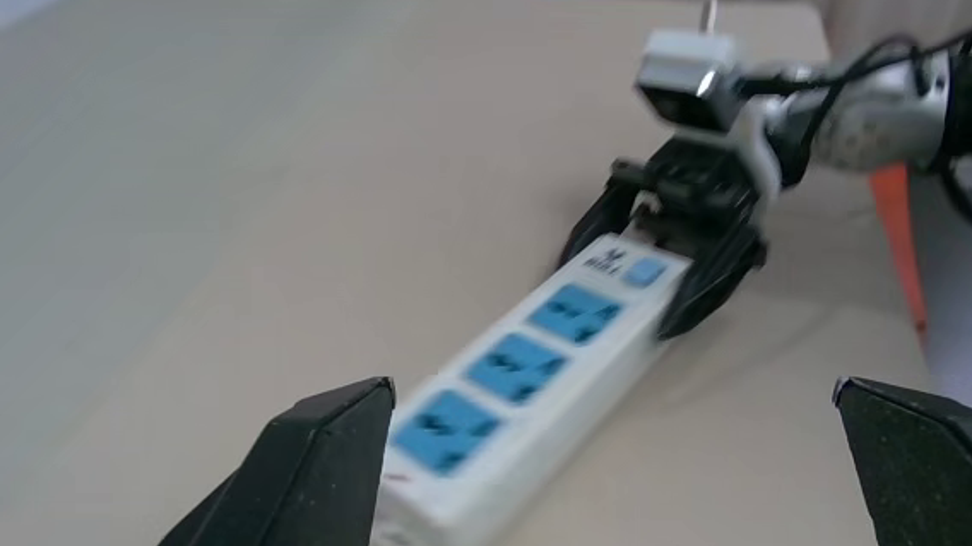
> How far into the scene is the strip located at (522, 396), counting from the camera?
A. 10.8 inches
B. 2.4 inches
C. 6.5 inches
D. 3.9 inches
A
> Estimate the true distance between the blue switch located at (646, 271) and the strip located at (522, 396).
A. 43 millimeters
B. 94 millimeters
B
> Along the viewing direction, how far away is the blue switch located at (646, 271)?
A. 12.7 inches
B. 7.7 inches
A
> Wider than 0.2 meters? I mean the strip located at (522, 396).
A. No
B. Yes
A
